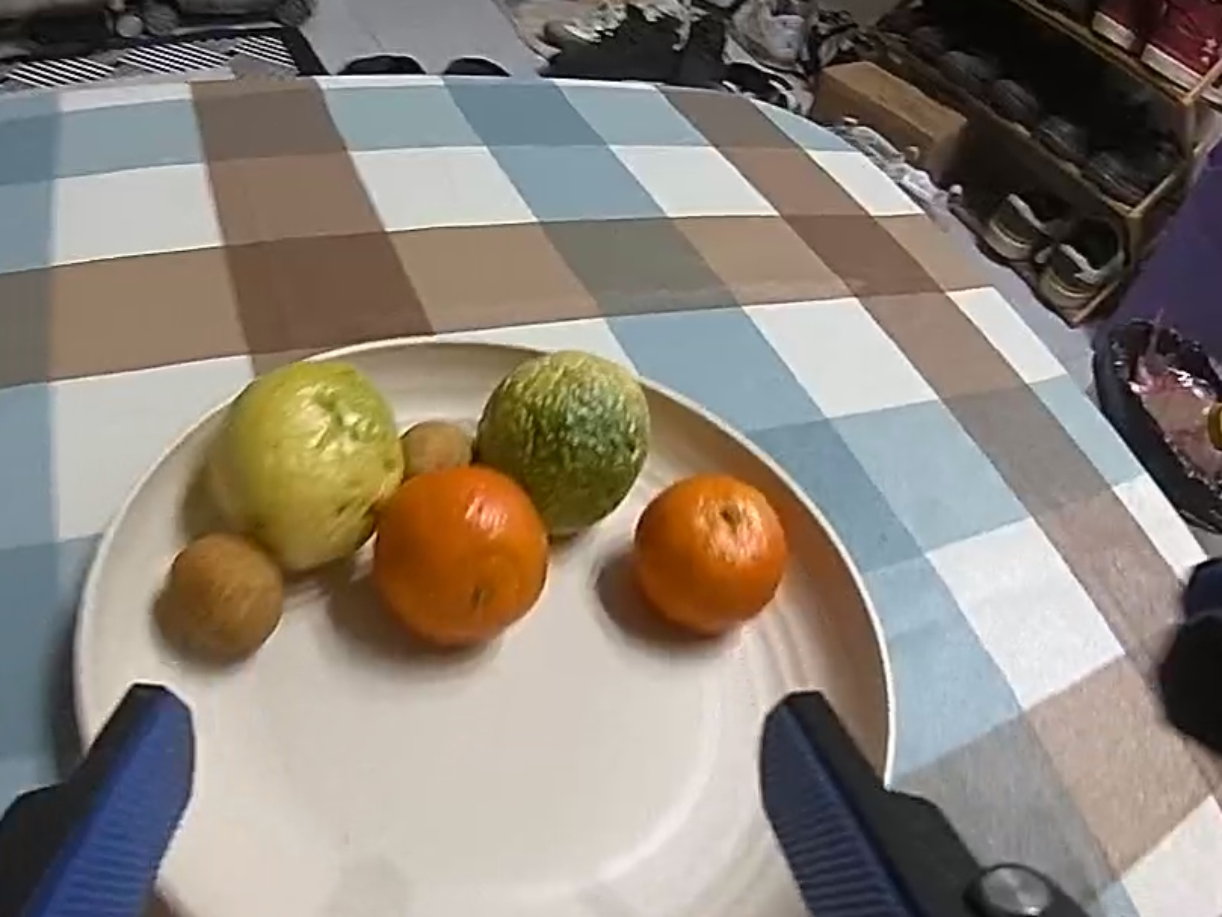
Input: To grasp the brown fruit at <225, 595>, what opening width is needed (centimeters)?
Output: 3 centimeters, roughly.
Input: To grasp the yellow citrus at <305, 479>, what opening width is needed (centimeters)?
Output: 4 centimeters, roughly.
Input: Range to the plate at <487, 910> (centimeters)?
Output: Roughly 19 centimeters.
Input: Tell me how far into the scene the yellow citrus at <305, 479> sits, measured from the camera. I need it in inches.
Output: The depth is 8 inches.
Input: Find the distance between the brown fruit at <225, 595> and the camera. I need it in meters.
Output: It's roughly 0.20 meters from the lens.
